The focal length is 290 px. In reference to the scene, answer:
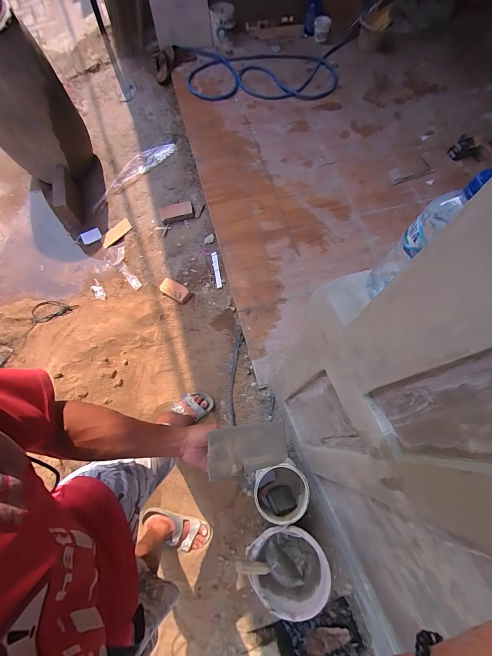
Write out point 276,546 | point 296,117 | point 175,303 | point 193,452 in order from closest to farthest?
point 193,452 → point 276,546 → point 175,303 → point 296,117

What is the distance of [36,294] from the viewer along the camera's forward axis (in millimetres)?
1441

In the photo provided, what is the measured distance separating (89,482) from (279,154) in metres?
1.67

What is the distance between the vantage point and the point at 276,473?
1.07m

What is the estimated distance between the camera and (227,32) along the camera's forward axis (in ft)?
5.04

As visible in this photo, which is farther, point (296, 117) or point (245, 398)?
point (296, 117)

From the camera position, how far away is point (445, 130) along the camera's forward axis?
4.969ft

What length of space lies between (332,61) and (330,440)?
2118mm

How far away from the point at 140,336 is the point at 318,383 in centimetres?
85.6

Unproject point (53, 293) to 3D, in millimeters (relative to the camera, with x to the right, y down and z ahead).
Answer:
(-963, -173, 1445)

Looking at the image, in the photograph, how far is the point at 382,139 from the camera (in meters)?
1.59

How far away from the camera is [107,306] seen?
139.2 cm

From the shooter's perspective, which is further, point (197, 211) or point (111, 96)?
point (111, 96)

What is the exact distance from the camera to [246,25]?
1.57 meters

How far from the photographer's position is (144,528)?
3.428 ft

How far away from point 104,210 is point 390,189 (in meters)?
1.56

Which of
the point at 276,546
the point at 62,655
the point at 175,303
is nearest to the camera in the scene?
the point at 62,655

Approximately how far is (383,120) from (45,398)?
204.7cm

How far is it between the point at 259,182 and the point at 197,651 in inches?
76.53

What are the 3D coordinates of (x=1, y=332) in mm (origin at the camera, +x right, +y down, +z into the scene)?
(-1149, 19, 1366)

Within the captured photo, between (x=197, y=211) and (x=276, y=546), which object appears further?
(x=197, y=211)

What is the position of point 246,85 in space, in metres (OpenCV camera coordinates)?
(0.001, -1.320, 1.535)

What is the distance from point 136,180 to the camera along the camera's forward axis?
155.1cm
